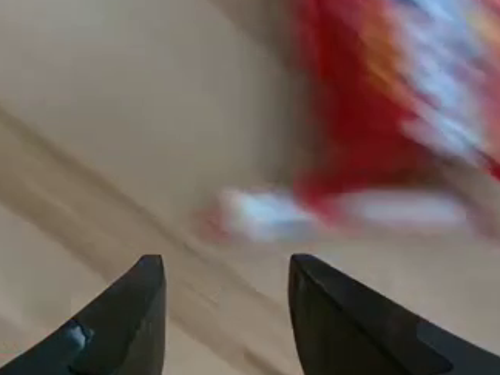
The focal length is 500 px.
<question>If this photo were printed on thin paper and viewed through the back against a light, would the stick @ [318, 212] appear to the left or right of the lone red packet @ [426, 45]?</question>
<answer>right</answer>
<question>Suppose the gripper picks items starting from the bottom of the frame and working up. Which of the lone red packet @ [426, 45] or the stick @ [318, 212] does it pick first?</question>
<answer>the stick</answer>
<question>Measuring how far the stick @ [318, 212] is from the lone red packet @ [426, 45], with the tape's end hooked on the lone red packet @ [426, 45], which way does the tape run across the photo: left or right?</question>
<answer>left</answer>
